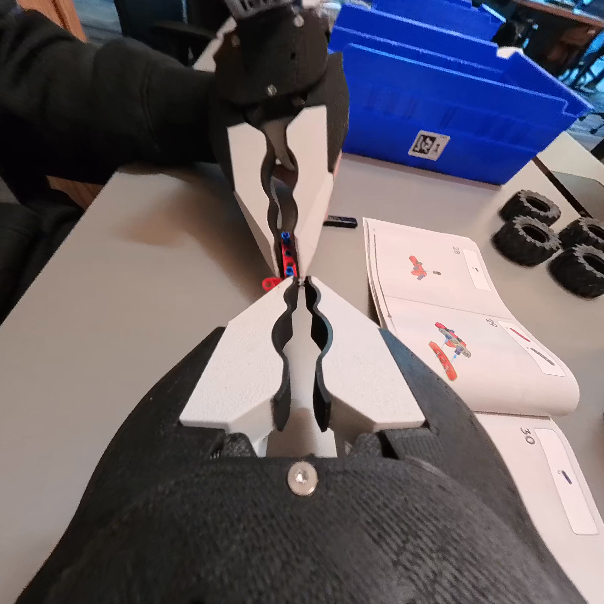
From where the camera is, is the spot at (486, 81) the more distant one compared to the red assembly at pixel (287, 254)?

yes

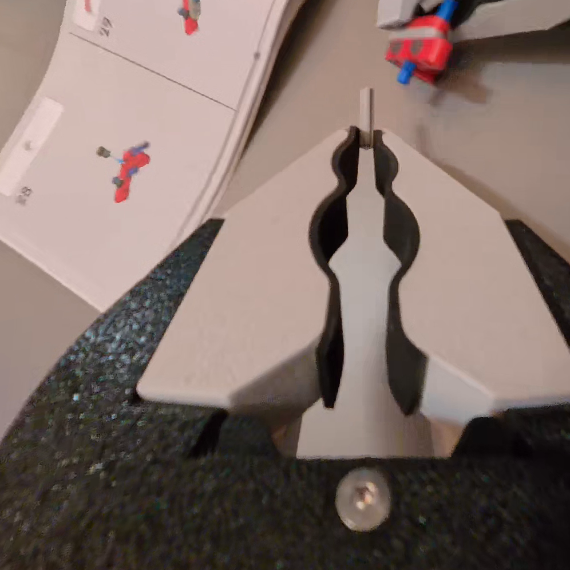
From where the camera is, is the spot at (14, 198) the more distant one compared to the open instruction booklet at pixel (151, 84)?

yes

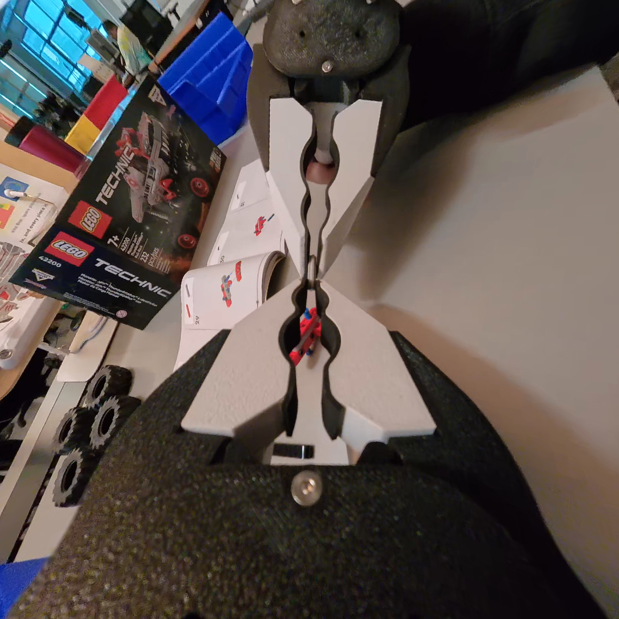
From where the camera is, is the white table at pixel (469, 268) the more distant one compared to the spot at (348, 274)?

no

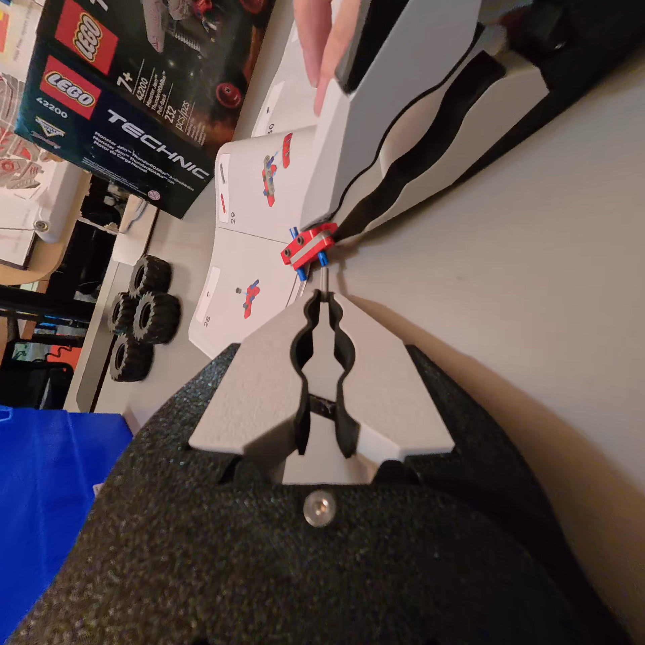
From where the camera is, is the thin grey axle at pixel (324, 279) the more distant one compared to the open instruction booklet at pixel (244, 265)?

no

